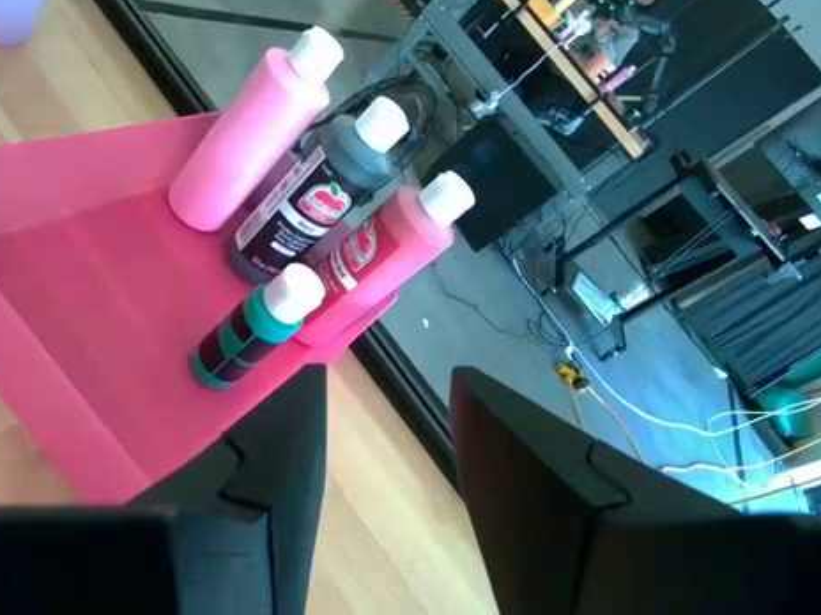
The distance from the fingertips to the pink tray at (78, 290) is 28 centimeters.
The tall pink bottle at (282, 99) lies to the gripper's left.
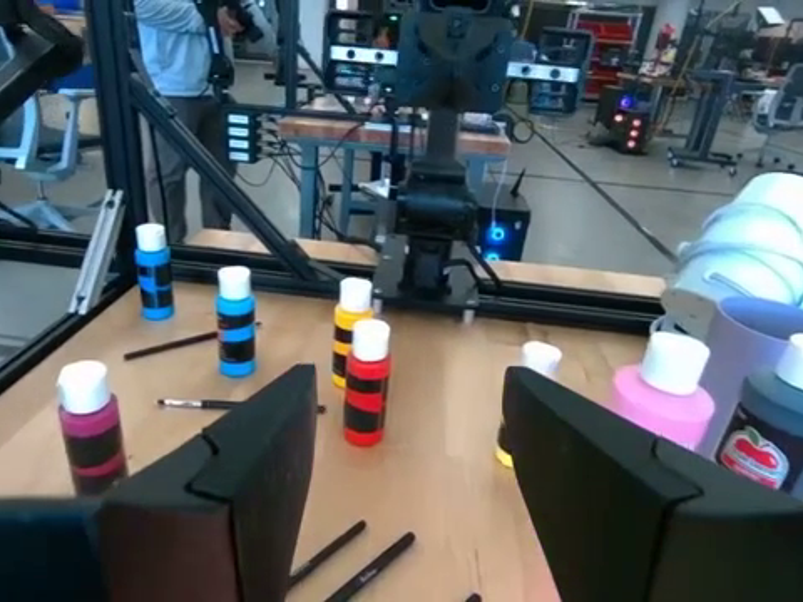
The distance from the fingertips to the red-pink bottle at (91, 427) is 29 centimeters.
